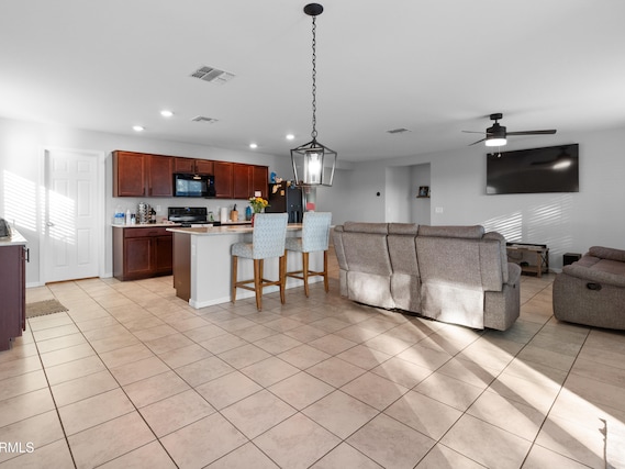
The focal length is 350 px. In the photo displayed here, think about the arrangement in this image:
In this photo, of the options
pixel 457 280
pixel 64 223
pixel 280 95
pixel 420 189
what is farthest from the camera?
pixel 420 189

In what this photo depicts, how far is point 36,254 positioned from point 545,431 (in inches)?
251

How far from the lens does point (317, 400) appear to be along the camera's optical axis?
6.89 feet

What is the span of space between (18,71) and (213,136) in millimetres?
3032

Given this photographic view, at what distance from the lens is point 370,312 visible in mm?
3897

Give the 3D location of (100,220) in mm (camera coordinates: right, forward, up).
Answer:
(-3540, 5765, 239)

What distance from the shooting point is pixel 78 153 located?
18.1 ft

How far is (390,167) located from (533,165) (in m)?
3.33

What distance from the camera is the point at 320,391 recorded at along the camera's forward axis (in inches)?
86.6

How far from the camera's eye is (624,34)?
271cm

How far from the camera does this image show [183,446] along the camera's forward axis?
5.51 feet

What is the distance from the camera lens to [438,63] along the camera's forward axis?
10.4ft

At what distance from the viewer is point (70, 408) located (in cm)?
199

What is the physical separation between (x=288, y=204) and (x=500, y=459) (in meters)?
6.44

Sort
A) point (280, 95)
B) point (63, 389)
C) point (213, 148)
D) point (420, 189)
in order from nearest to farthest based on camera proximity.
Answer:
point (63, 389) → point (280, 95) → point (213, 148) → point (420, 189)

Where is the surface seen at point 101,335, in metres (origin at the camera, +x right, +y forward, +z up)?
(-1.92, 3.15, -0.92)

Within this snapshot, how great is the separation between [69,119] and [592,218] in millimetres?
8407

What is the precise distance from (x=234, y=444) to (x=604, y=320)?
11.3ft

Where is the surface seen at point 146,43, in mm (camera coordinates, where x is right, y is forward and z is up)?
(-1320, 2754, 1519)

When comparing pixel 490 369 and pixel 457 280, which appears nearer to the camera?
pixel 490 369

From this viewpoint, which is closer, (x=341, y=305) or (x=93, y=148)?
(x=341, y=305)

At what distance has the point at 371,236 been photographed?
378cm

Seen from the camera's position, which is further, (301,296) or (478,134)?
(478,134)
